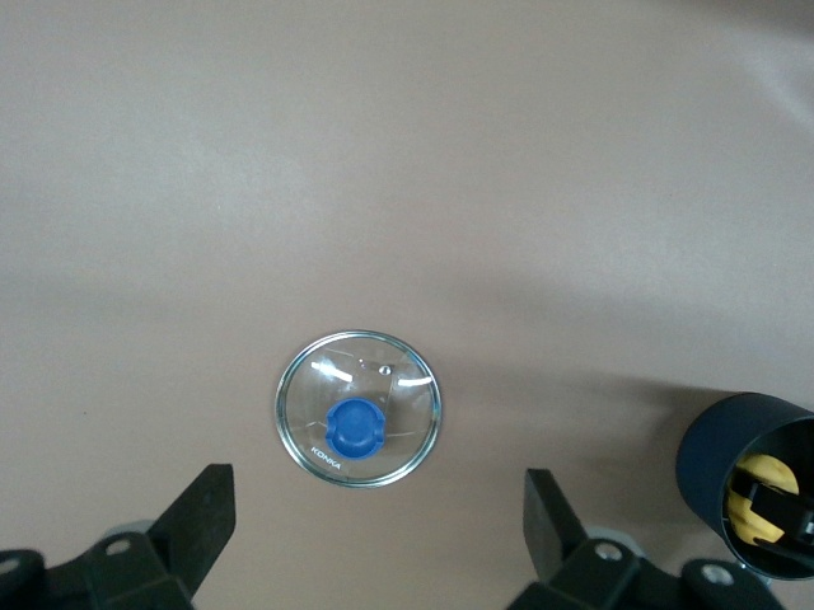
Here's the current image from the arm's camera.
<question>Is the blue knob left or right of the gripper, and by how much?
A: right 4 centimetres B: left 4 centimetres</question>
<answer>B: left 4 centimetres</answer>
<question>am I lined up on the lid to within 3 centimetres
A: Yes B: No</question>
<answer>B: No</answer>
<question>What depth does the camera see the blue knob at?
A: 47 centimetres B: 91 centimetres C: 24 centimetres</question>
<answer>A: 47 centimetres</answer>
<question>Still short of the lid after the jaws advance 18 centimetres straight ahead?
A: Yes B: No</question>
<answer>A: Yes</answer>
